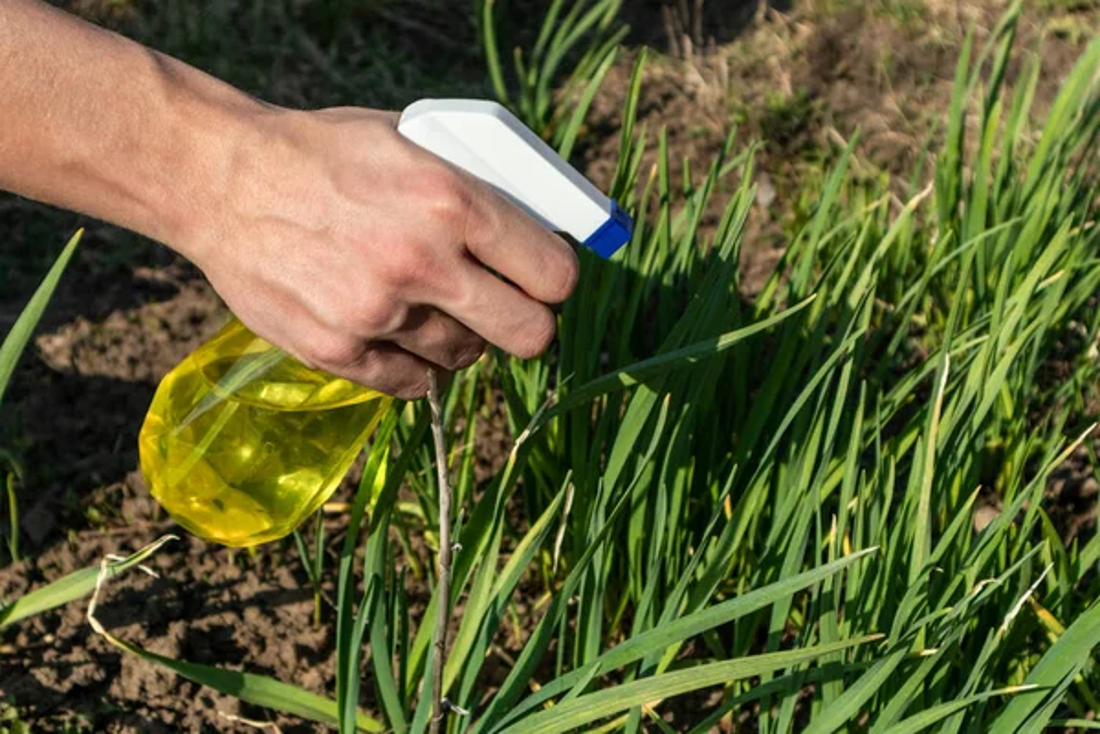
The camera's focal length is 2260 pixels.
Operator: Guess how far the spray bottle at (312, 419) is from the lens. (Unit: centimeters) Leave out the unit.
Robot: 80.1
